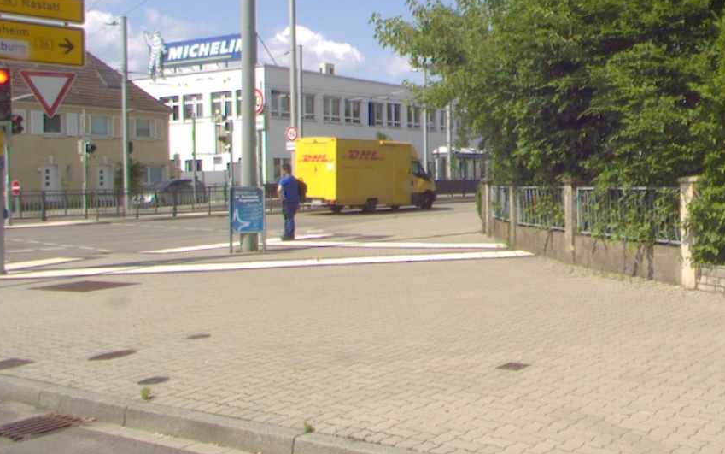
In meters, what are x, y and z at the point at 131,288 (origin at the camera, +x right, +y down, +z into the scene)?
(-2.95, 0.76, 11.98)

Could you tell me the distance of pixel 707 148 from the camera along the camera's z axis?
8.87 meters

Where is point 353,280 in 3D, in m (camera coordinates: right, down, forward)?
(-0.07, 0.69, 11.80)

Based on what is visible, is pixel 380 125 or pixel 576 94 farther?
pixel 380 125

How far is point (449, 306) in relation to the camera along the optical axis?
352 inches

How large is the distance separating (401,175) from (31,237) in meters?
15.9

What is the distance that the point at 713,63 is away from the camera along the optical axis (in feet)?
29.0

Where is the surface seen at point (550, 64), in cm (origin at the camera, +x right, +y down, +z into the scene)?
(253, -211, 1104)

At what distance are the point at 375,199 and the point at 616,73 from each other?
2422cm

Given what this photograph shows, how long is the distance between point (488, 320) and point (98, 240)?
1557cm

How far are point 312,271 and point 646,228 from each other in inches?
205

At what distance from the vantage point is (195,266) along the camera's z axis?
577 inches

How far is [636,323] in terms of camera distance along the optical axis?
7.35 metres

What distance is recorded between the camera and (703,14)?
884 centimetres

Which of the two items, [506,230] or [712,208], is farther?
[506,230]

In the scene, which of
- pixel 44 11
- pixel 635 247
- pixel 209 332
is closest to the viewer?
pixel 209 332

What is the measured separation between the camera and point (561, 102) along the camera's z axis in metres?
11.3

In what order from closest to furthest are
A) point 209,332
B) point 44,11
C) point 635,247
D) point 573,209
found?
point 209,332 → point 635,247 → point 573,209 → point 44,11

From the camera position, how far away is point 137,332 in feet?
28.3

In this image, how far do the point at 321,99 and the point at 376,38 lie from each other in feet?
186

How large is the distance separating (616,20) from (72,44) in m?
9.34

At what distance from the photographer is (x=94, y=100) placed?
55.8 m

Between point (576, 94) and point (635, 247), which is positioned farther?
point (576, 94)
